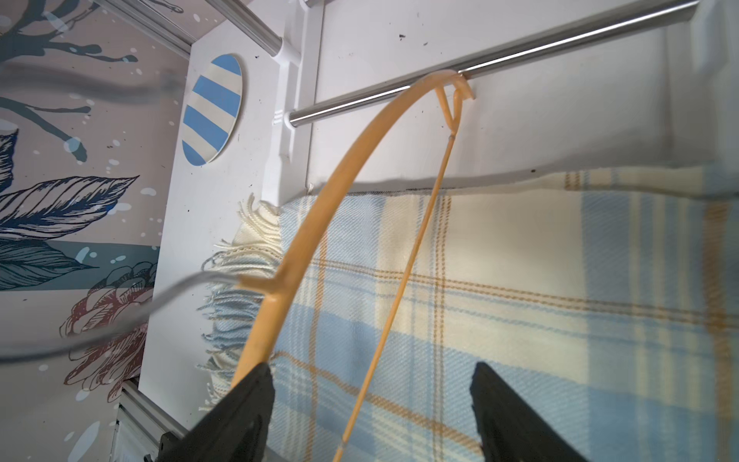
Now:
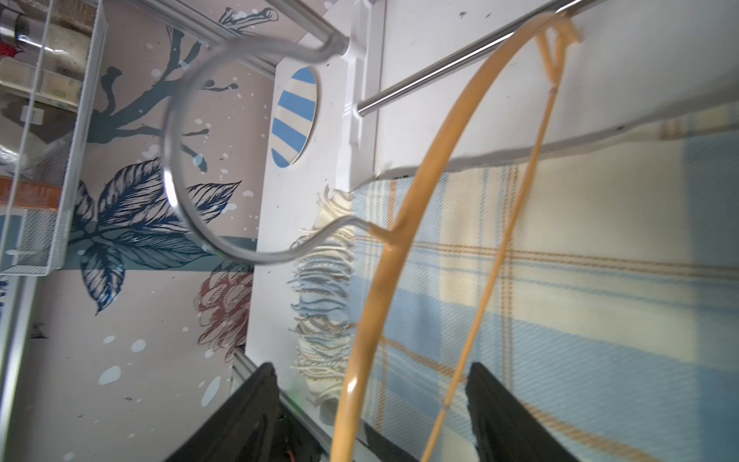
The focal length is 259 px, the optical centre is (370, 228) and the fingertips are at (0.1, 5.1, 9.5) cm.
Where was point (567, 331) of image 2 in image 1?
[491, 359]
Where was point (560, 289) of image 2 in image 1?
[486, 319]
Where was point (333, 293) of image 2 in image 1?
[256, 319]
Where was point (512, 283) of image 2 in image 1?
[444, 311]
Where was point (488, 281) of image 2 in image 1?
[422, 309]
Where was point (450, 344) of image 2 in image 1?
[384, 373]
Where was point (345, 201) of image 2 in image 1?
[273, 216]
